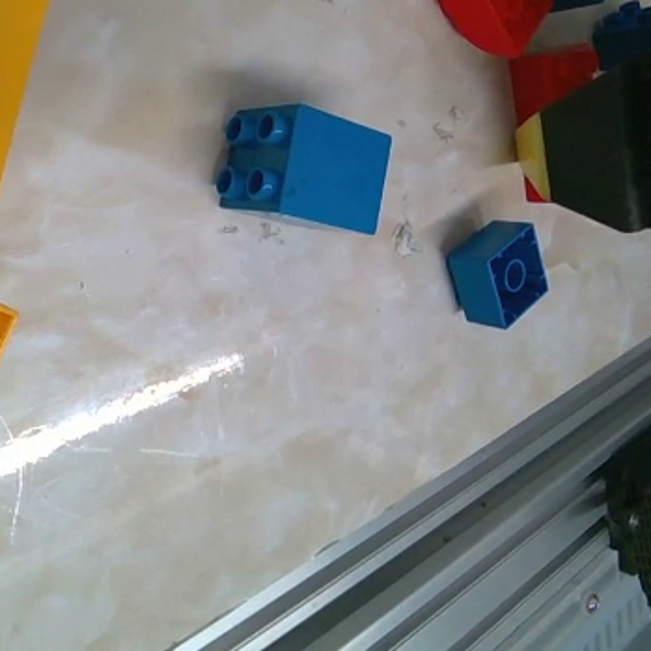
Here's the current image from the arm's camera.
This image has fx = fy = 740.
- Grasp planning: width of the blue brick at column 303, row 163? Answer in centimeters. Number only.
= 3.1
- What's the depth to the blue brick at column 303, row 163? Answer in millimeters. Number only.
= 209
